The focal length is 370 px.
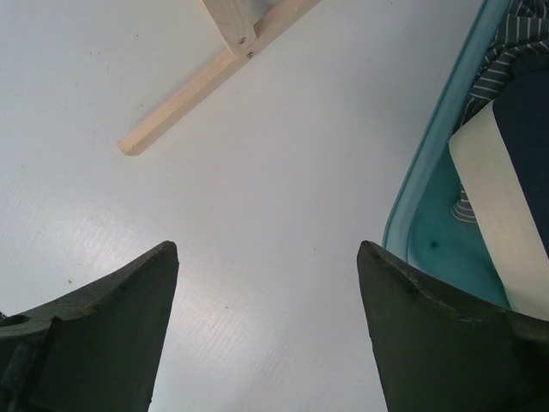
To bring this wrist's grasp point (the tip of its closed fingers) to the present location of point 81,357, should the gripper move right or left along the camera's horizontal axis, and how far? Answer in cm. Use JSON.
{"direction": "left", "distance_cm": 3.5}

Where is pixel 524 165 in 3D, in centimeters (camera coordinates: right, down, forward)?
(16.7, -2.7, 24.7)

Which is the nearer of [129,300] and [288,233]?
[129,300]

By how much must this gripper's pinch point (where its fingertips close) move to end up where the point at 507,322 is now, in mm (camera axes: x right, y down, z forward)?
(48, 6, -78)

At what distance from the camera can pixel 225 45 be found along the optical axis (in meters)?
0.316

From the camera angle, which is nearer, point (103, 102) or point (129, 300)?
point (129, 300)

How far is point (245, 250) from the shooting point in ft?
1.066

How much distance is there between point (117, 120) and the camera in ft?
1.084

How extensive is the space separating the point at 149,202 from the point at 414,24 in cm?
27.0

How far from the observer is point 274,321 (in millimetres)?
326

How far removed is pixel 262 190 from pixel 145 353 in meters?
0.221

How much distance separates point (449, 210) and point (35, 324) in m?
0.298

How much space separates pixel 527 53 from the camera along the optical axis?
0.252 meters

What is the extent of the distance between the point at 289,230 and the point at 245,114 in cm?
10.6

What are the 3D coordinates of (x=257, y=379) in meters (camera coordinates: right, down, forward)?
(-0.015, 0.156, 0.331)

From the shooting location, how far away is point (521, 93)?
239mm

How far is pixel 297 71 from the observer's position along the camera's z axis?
1.019 feet

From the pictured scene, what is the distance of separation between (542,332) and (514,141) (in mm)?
225

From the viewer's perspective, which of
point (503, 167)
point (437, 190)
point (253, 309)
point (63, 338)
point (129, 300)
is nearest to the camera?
point (63, 338)

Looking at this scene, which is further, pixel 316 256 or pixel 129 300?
pixel 316 256

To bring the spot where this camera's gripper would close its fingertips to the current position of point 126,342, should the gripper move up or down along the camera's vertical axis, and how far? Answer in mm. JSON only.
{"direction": "down", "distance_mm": 18}

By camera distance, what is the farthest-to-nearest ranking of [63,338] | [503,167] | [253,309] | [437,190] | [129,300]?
[253,309], [437,190], [503,167], [129,300], [63,338]

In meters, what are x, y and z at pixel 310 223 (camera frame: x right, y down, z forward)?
(0.030, 0.015, 0.317)

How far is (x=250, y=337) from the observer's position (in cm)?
32.9

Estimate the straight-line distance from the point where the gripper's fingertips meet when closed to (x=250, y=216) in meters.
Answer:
0.174

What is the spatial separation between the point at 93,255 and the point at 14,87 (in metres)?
0.173

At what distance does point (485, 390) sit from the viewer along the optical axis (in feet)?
0.208
